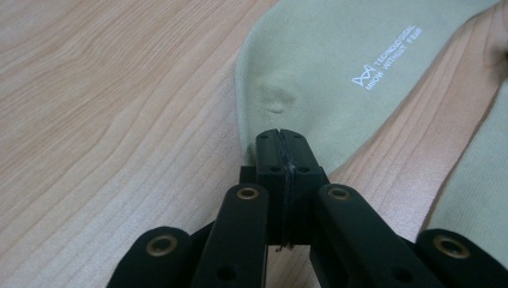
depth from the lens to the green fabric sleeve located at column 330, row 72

Around 12.6 cm.

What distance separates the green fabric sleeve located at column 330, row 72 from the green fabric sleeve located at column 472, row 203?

That's roughly 8.0 cm.

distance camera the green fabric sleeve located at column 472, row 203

I'd say 10.2 cm.

